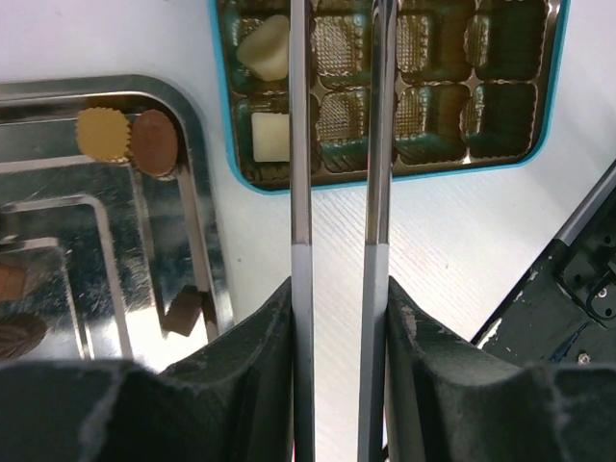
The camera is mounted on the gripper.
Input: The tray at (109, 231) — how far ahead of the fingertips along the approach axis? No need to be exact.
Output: 0.08 metres or so.
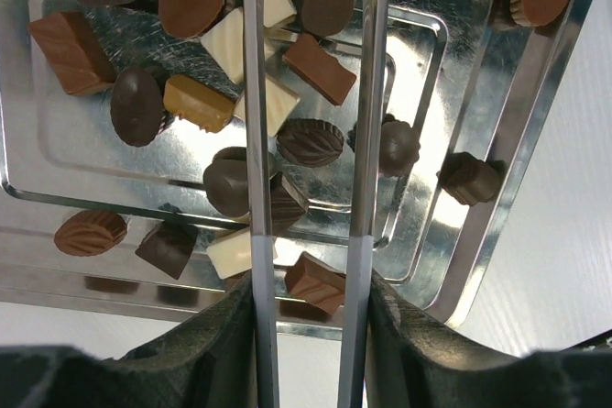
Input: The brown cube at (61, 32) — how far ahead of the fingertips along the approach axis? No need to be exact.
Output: 0.10 metres or so.
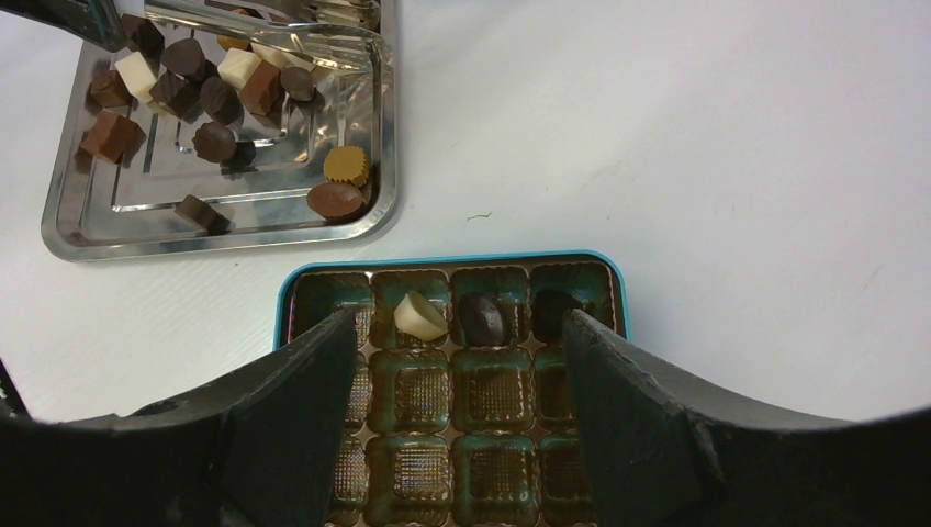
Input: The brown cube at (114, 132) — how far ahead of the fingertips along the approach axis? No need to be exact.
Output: 0.22 metres or so.
